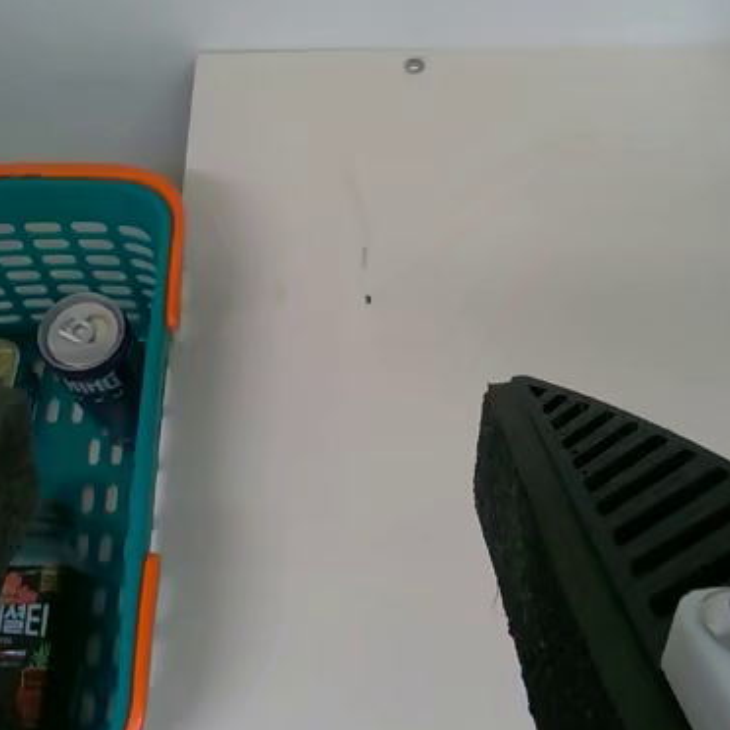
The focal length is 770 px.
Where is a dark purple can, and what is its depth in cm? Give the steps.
Location: (87, 342)
Edges: (70, 390), (135, 341)
Span in pixels = √((135 − 70)² + (390 − 341)²) = 81 px
Actual span ≈ 5.3 cm
Depth = focal length × actual span / span in pixels = 770 × 5.3 / 81 = 50.4 cm
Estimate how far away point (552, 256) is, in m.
0.507
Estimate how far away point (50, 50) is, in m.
0.593
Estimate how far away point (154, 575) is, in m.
0.368
